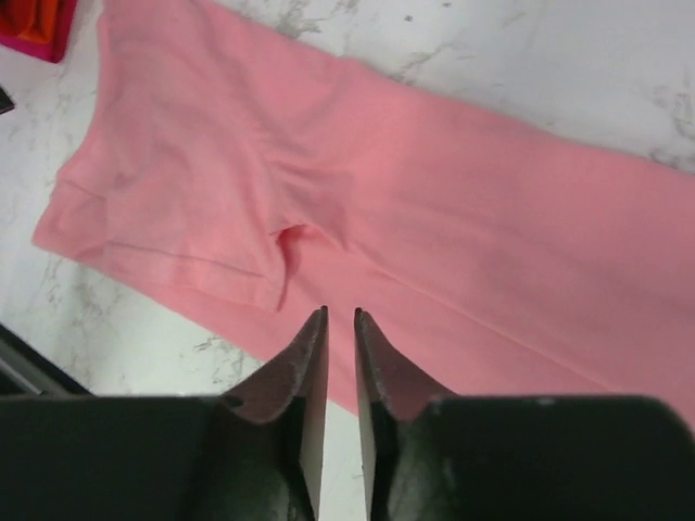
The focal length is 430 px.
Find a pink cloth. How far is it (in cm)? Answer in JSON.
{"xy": [254, 179], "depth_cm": 29.8}
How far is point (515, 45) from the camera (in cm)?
23.4
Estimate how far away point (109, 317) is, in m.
0.36
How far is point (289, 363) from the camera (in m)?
0.10
